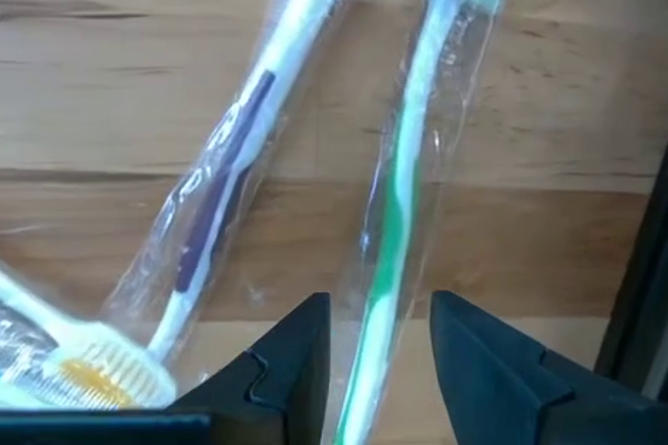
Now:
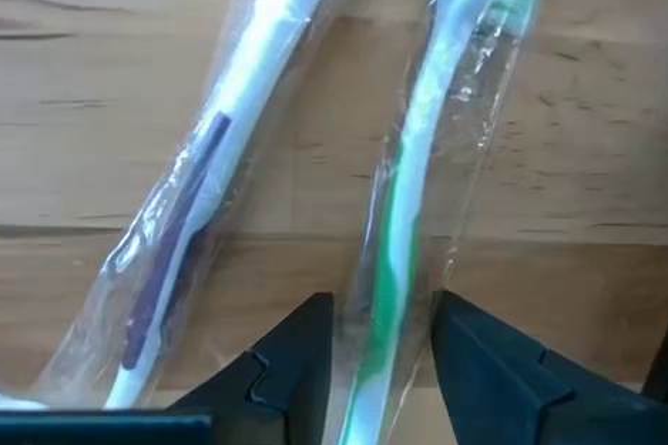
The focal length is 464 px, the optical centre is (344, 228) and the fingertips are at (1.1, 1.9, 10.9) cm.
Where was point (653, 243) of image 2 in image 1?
[608, 190]
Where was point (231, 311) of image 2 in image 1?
[265, 247]
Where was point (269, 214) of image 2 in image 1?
[297, 162]
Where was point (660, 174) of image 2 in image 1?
[610, 131]
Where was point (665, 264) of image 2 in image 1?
[620, 209]
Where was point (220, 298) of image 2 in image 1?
[256, 236]
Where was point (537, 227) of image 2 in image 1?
[513, 176]
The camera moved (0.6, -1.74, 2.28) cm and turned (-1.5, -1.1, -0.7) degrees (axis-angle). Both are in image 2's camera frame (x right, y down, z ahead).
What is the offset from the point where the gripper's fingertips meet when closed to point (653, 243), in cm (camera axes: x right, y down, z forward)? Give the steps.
In image 1: (608, 190)
Lens distortion: small
With the camera's turn undone = (608, 190) rotated by (1.5, 1.1, 0.7) degrees = (621, 181)
Parallax in y = 181 - 243 = -62 px
Pixels from centre = 181 - 228 = -47 px
Depth = (focal length * move down - pixels from centre * move ahead) / parallax = (464 * (-1.74) - (-47) * 2.28) / (-62) = (-807.36 - (-107.16)) / (-62) = -700.2 / (-62) = 11.3 cm
Right of the camera = (x - centre x) * depth / focal length = (653 - 344) * 11.3 / 464 = 7.5 cm
Down from the camera = (y - centre y) * depth / focal length = (243 - 228) * 11.3 / 464 = 0.4 cm
Offset = (right, down, depth) - fingertips = (7.5, 0.4, 11.3) - (1.1, 1.9, 10.9) = (6.4, -1.5, 0.4) cm
If I closed now, would that point be between the fingertips? no
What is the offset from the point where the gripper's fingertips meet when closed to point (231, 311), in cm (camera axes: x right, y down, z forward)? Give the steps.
In image 1: (265, 247)
Lens distortion: small
With the camera's turn undone = (265, 247) rotated by (1.5, 1.1, 0.7) degrees = (274, 234)
Parallax in y = 234 - 311 = -77 px
Pixels from centre = 234 - 228 = 6 px
Depth = (focal length * move down - pixels from centre * move ahead) / parallax = (464 * (-1.74) - 6 * 2.28) / (-77) = (-807.36 - 13.68) / (-77) = -821.04 / (-77) = 10.7 cm
Right of the camera = (x - centre x) * depth / focal length = (231 - 344) * 10.7 / 464 = -2.6 cm
Down from the camera = (y - centre y) * depth / focal length = (311 - 228) * 10.7 / 464 = 1.9 cm
Offset = (right, down, depth) - fingertips = (-2.6, 1.9, 10.7) - (1.1, 1.9, 10.9) = (-3.7, 0.0, -0.2) cm
If I closed now, would that point be between the fingertips? maybe
